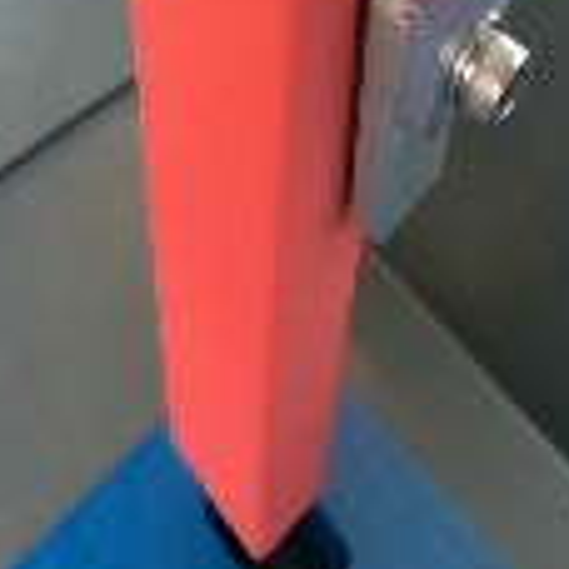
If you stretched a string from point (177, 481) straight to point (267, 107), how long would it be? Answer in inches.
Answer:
6.1 in
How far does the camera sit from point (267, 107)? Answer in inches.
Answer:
4.7 in
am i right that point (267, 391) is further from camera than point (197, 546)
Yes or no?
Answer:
No
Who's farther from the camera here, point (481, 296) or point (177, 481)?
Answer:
Point (481, 296)
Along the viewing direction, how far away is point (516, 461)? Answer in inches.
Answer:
12.2 in
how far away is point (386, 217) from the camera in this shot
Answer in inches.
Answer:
5.3 in
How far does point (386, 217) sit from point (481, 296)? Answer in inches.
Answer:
7.7 in
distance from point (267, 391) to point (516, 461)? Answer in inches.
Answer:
7.0 in
